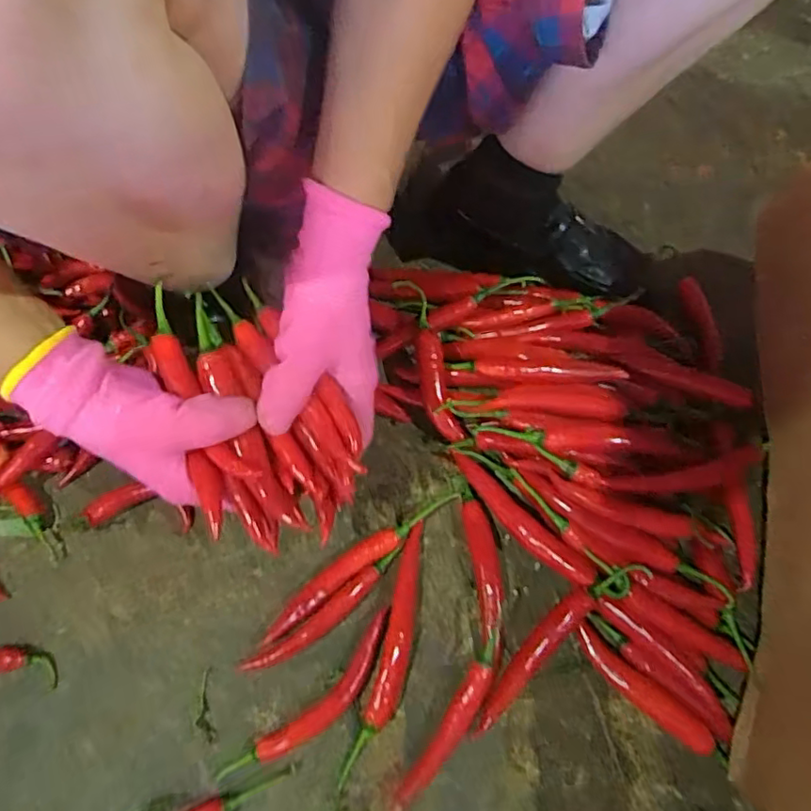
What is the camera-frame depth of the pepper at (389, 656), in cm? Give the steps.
Opposite edges: (418, 521), (343, 790)
Physical size across the view ~ 20.6 cm
Size in the image = sqrt((418 - 343)**2 + (790 - 521)**2) = 279 px
Focal length ~ 600 px
Depth = focal length * physical size / size in the image = 600 * 20.6 / 279 = 44.3 cm
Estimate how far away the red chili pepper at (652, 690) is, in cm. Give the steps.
Opposite edges: (577, 632), (715, 751)
Physical size across the view ~ 13.1 cm
Size in the image = sqrt((715 - 577)**2 + (751 - 632)**2) = 182 px
Depth = focal length * physical size / size in the image = 600 * 13.1 / 182 = 43.2 cm
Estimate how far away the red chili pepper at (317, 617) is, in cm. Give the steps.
Opposite edges: (245, 670), (403, 542)
Physical size across the view ~ 15.5 cm
Size in the image = sqrt((403 - 245)**2 + (670 - 542)**2) = 203 px
Depth = focal length * physical size / size in the image = 600 * 15.5 / 203 = 45.8 cm
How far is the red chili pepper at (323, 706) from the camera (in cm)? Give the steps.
Opposite edges: (388, 607), (219, 778)
Physical size across the view ~ 17.1 cm
Size in the image = sqrt((388 - 219)**2 + (778 - 607)**2) = 240 px
Depth = focal length * physical size / size in the image = 600 * 17.1 / 240 = 42.8 cm
